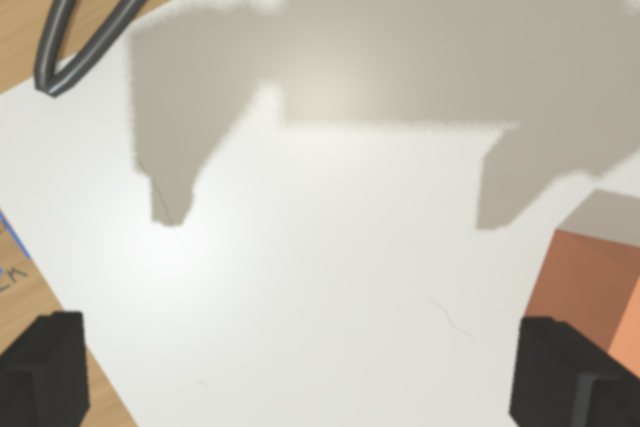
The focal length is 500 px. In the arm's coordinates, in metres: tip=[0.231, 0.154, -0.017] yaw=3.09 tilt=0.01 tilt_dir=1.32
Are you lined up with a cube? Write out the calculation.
Cube: pixel (625, 306)
Spot straight below the gripper: (284, 257)
Offset right in the picture ≈ 0.096 m
Offset up in the picture ≈ 0.002 m
Picture right, in the arm's axes = (cos(yaw), sin(yaw)) = (cos(3.09), sin(3.09)) = (-0.999, 0.052)
Picture up, in the arm's axes = (-sin(yaw), cos(yaw)) = (-0.052, -0.999)
Move = offset right × picture right + offset up × picture up = 0.096 × (-0.999, 0.052) + 0.002 × (-0.052, -0.999) = (-0.096, 0.003) m
New position = tip + move = (0.231, 0.154) + (-0.096, 0.003) = (0.135, 0.157) m
Length of the move = √((-0.096)² + 0.003²) = 0.096 m
Lined up (within 0.02 m)? 0.096 ≥ 0.02, so no
